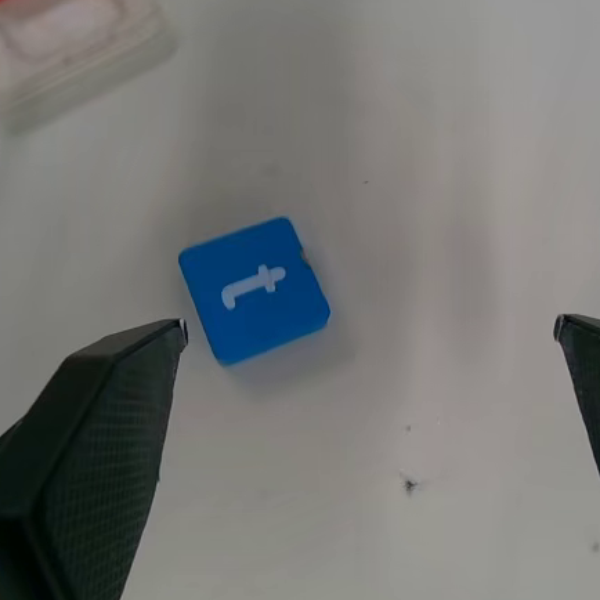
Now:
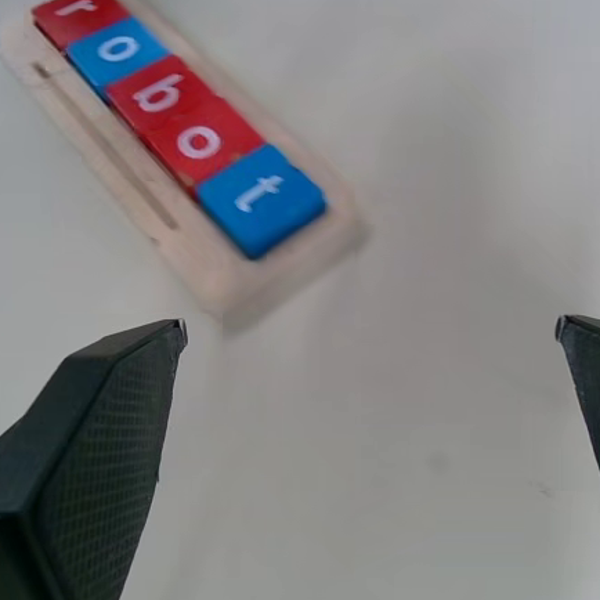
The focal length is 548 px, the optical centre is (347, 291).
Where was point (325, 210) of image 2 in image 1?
moved
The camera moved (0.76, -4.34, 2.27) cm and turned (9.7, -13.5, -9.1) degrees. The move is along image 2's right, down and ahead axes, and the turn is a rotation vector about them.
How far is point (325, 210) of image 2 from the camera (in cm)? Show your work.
Same point in image 1: it moved, so can't triangulate
Estimated depth: about 17.7 cm
